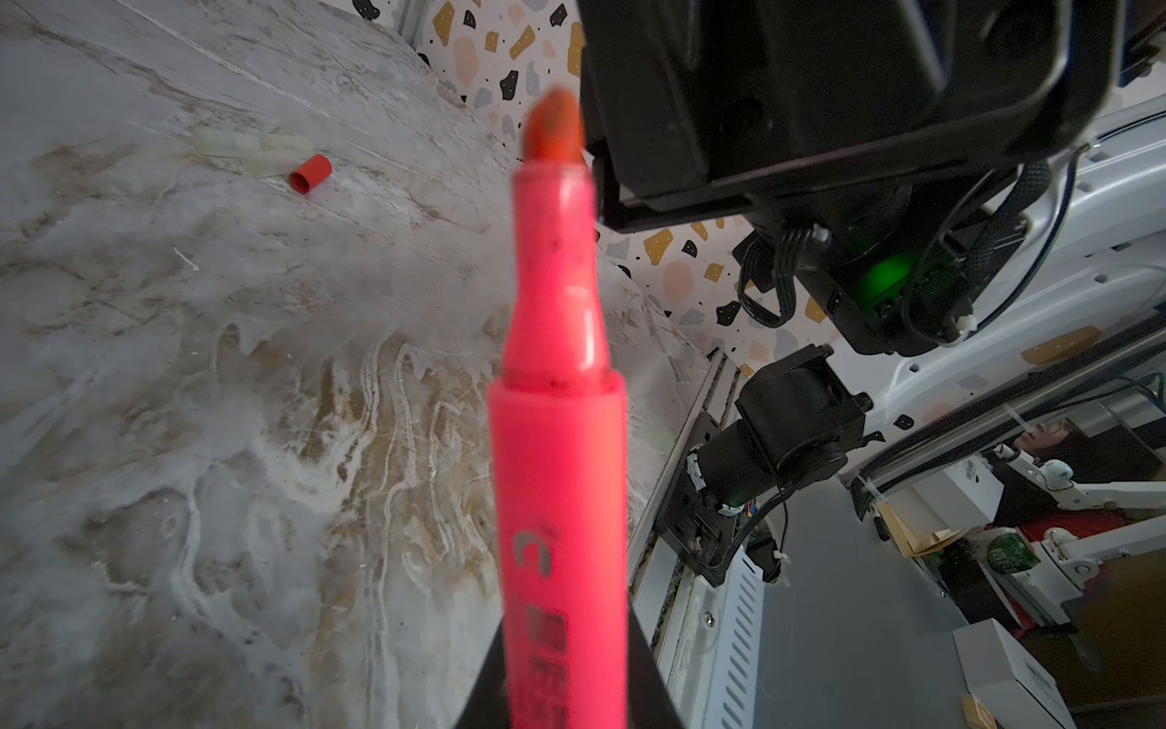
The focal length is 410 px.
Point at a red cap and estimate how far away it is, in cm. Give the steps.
Position in the image: (313, 171)
Endpoints: (293, 188), (328, 160)
Apparent span = √((328 - 293)² + (188 - 160)²) = 45 px
Real span ≈ 3.6 cm
Distance = focal length · real span / apparent span = 410 · 3.6 / 45 = 32.8 cm
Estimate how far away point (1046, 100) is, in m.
0.062
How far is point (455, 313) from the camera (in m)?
0.343
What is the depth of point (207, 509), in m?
0.176
